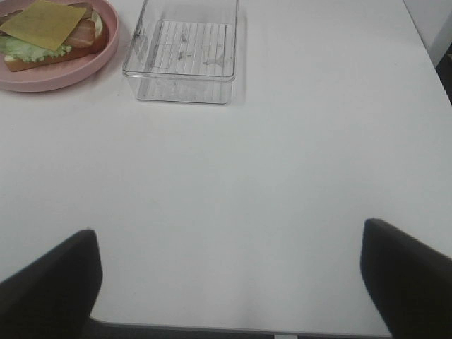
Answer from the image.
jaw tips to the bacon located at <80, 38> forward along the gripper's axis: 40.5 cm
left-right and up-down from the gripper's centerline to the bacon located at <80, 38>: left: 18.6 cm, up: 5.1 cm
